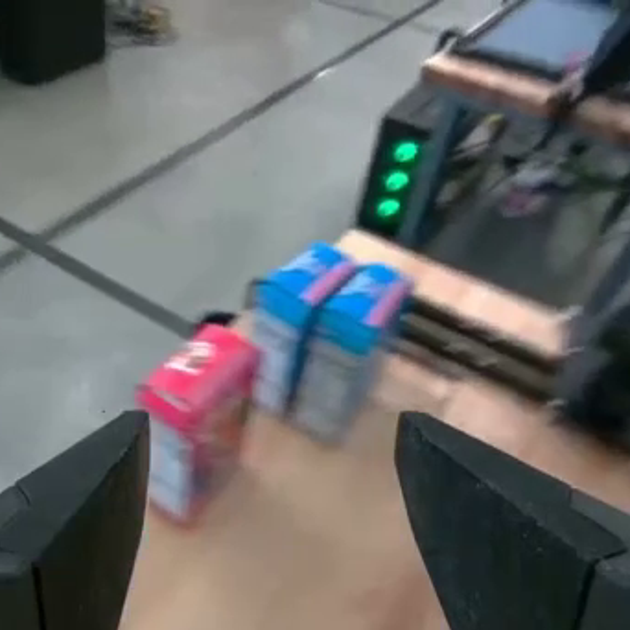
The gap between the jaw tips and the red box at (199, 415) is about nine inches.
